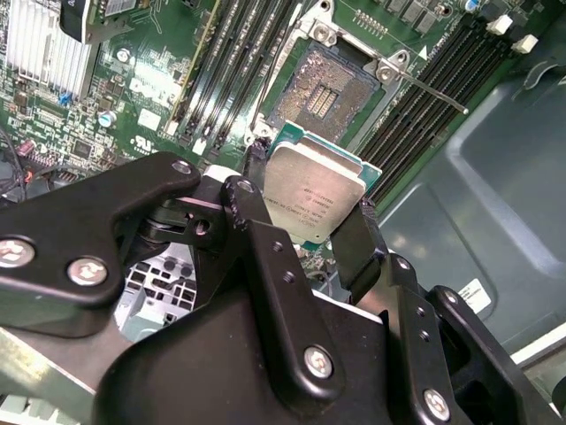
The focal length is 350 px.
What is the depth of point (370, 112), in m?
0.23
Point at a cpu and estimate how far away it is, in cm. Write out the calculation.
Location: (314, 197)
Edges: (266, 164), (351, 212)
Size in the image = √((351 − 266)² + (212 − 164)²) = 98 px
True size ≈ 4.3 cm
Distance = focal length × true size ÷ size in the image = 350 × 4.3 ÷ 98 = 15.4 cm
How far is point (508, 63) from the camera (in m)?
0.21
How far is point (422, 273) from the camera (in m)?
0.21
